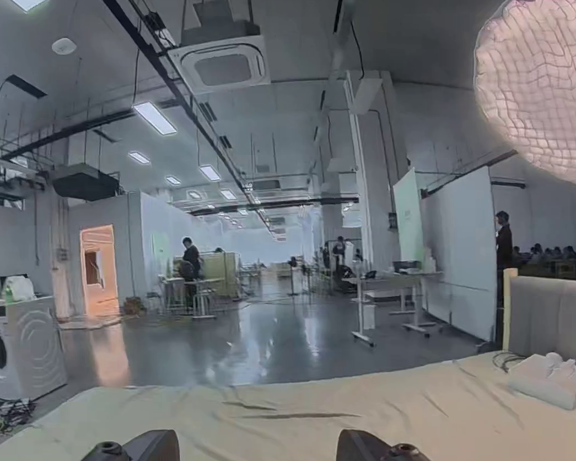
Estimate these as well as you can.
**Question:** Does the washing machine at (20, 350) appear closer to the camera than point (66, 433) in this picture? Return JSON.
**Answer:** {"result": false}

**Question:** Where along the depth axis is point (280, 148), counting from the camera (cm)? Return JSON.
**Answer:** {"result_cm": 796}

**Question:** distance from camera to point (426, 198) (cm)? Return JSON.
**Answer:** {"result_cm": 439}

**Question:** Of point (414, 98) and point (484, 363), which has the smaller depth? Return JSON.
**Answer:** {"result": "point (484, 363)"}

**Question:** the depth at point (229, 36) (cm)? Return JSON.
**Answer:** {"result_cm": 297}

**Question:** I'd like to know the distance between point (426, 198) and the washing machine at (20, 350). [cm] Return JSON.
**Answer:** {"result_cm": 512}

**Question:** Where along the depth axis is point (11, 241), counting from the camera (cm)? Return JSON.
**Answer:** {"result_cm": 540}

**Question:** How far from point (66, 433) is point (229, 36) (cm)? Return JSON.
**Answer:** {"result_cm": 357}

